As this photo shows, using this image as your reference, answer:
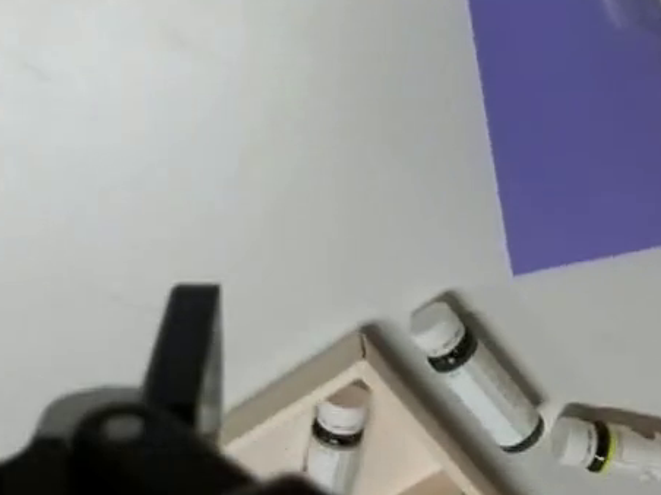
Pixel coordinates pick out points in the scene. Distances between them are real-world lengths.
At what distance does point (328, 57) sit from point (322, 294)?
108mm

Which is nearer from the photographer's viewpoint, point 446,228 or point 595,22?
point 595,22

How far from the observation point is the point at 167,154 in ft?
1.453

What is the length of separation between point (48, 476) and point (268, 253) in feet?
1.153

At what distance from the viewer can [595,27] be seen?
1.405 ft

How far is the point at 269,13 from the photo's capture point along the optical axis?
1.377 feet

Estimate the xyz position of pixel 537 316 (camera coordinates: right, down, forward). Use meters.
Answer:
(0.093, 0.031, 0.486)

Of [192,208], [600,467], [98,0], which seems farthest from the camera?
[600,467]

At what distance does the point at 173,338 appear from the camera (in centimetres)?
13.9

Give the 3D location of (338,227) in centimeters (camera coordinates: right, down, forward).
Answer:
(0.3, -0.9, 46.1)

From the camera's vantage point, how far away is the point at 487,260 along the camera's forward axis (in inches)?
18.60

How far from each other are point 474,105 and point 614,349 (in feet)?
0.455

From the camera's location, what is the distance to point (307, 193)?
1.489 feet

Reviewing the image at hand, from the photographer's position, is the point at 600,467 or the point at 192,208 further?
the point at 600,467

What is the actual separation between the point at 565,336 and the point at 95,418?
399 mm

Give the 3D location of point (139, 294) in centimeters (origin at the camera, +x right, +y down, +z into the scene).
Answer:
(-8.4, 2.0, 47.0)

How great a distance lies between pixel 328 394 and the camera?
47.1 centimetres

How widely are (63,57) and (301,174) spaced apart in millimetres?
108

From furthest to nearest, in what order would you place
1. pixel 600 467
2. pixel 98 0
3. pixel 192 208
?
pixel 600 467
pixel 192 208
pixel 98 0

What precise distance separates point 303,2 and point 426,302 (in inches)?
5.76

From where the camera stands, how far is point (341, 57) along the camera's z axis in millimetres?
429

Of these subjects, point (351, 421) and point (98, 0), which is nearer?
point (98, 0)

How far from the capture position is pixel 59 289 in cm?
46.8
